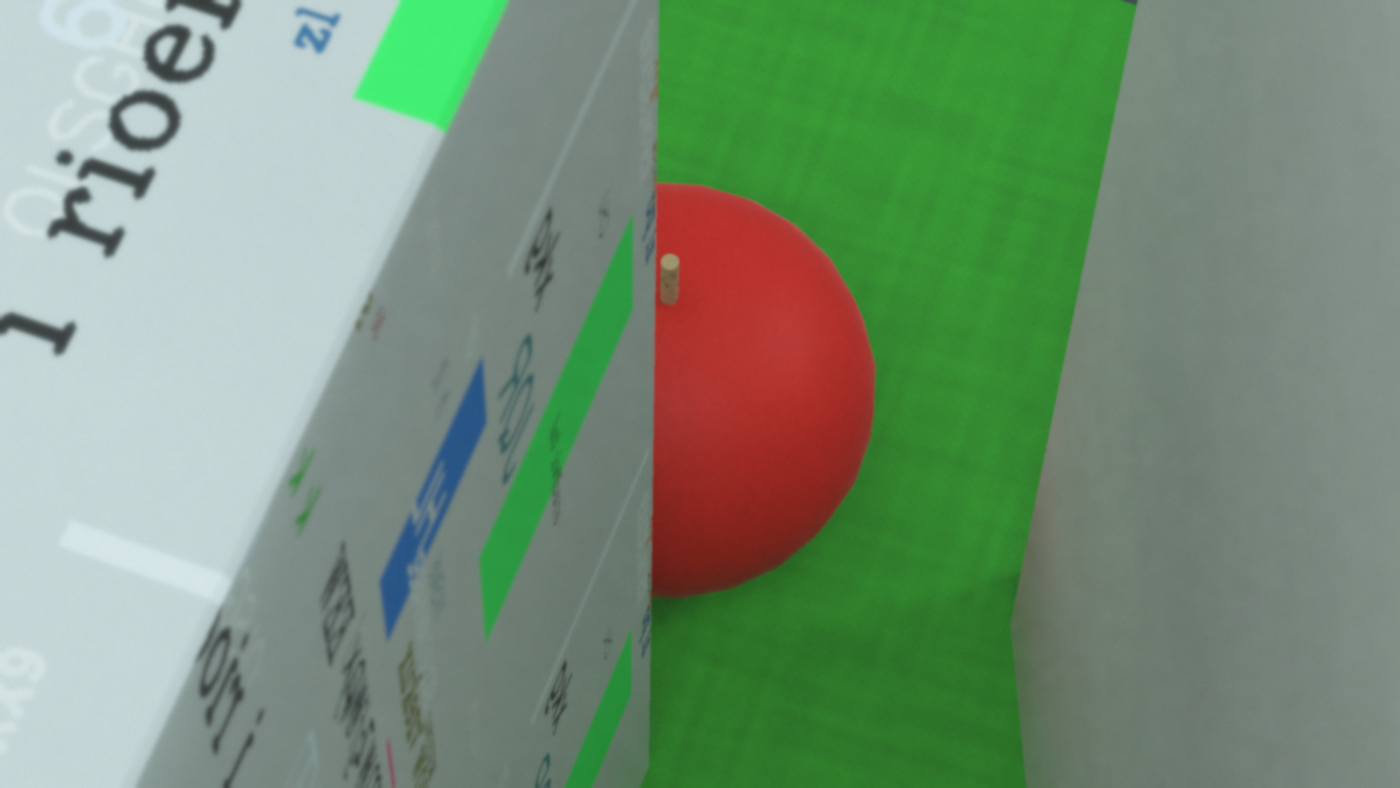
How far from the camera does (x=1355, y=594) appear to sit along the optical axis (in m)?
0.347

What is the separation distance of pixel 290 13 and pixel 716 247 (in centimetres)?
23.0

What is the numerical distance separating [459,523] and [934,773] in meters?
0.206

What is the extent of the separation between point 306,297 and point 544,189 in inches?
2.32

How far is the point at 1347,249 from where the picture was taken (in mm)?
344

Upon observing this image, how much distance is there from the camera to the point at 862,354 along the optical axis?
22.93 inches

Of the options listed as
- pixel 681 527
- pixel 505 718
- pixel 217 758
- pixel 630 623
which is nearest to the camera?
pixel 217 758

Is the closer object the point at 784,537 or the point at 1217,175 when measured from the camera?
the point at 1217,175

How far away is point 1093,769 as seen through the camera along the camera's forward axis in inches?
20.47

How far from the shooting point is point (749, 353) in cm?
56.6

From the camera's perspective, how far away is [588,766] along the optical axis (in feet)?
1.764

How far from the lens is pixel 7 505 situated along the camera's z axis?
1.065 ft

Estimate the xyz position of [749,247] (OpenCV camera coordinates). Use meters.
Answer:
(0.007, -0.021, 0.575)

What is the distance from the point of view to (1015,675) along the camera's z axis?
60.3cm

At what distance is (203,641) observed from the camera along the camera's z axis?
0.320m

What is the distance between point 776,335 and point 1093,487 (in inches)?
2.91

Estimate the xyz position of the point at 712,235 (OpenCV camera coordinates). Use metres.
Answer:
(0.002, -0.022, 0.574)

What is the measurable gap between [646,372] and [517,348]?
7.9 centimetres

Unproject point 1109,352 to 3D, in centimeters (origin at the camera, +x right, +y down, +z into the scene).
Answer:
(4.9, -0.5, 49.0)

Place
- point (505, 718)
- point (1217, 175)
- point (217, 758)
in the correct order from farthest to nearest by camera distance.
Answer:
point (505, 718)
point (1217, 175)
point (217, 758)

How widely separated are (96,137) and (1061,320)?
309 millimetres

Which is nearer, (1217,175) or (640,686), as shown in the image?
(1217,175)

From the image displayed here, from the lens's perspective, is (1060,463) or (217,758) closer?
(217,758)
